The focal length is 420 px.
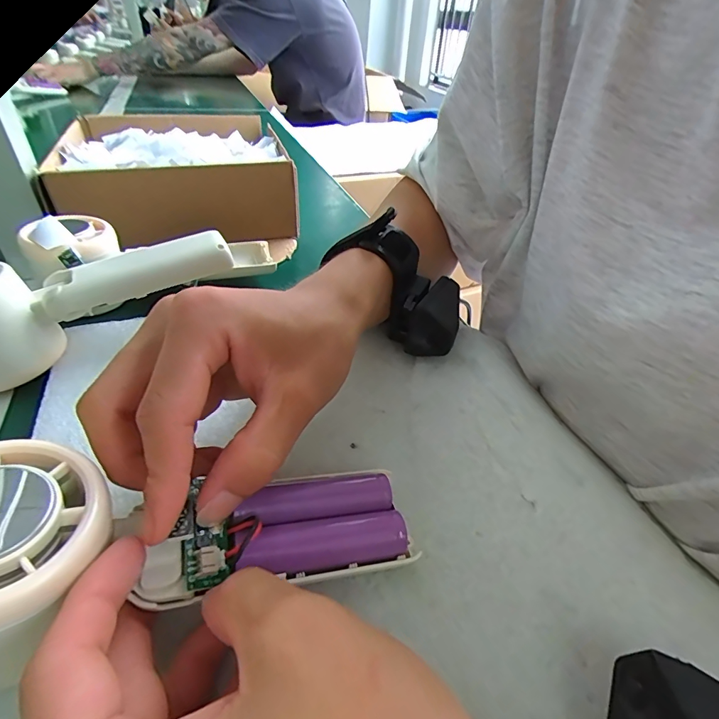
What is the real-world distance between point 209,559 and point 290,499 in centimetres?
3.9

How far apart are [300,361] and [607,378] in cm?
13.1

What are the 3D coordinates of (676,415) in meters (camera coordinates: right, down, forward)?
(0.123, 0.022, 0.161)

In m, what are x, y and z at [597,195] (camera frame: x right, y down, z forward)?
(0.097, -0.067, 0.169)

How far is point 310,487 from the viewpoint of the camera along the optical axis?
175 mm

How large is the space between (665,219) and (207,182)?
1.032 feet

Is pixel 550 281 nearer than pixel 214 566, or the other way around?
pixel 214 566

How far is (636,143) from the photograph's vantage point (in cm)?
16.3

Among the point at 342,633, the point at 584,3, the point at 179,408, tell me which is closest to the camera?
the point at 342,633

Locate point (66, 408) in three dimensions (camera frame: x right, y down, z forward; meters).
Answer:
(-0.154, 0.026, 0.219)

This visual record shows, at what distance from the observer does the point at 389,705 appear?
0.080 m

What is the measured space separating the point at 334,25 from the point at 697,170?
1.366 meters

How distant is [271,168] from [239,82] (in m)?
1.321

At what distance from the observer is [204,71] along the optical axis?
4.143 ft

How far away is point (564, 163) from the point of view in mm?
199

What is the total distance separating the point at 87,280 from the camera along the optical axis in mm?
239

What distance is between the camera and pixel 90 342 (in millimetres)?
262

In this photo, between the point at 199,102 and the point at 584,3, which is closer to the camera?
the point at 584,3

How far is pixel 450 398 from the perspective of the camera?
0.237 meters

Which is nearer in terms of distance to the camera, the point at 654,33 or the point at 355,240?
the point at 654,33

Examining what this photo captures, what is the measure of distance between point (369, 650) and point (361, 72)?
59.41 inches

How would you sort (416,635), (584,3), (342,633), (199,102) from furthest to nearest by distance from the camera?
(199,102), (584,3), (416,635), (342,633)

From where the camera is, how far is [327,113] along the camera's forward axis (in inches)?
48.04
